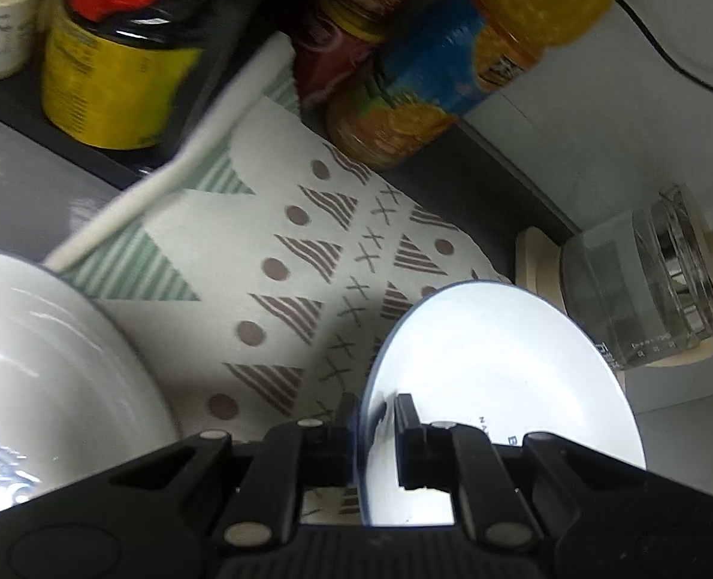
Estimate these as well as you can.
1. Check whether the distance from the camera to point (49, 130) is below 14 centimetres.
no
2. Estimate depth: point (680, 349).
about 33.1 centimetres
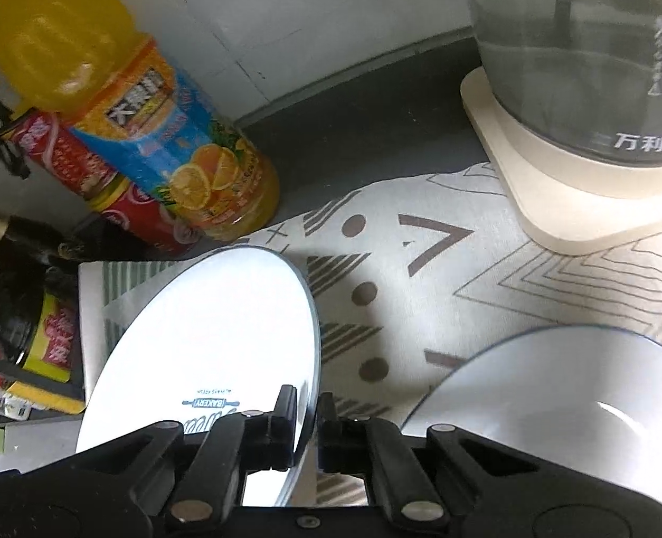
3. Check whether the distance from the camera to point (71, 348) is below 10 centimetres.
no
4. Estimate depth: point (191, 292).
about 20.4 centimetres
